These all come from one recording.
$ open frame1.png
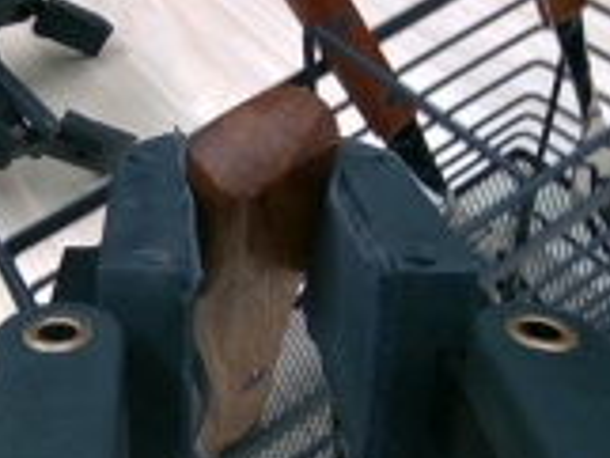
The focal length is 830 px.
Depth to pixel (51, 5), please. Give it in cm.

42.0 centimetres.

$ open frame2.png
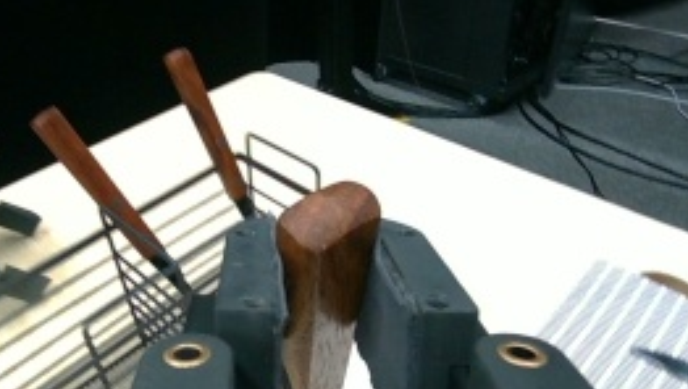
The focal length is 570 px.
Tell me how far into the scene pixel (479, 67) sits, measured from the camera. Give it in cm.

185.9 centimetres.

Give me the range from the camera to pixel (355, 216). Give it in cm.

9.4 centimetres.

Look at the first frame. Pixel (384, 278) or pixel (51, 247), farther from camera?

Pixel (51, 247).

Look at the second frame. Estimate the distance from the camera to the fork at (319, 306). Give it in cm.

9.5 centimetres.

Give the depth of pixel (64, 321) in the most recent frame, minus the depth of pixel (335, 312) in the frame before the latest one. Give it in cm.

33.3 centimetres.

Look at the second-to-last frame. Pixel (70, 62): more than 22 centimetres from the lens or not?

Yes.

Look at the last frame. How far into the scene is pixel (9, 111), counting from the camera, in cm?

119.0 centimetres.

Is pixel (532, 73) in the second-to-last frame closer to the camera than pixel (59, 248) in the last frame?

Yes.

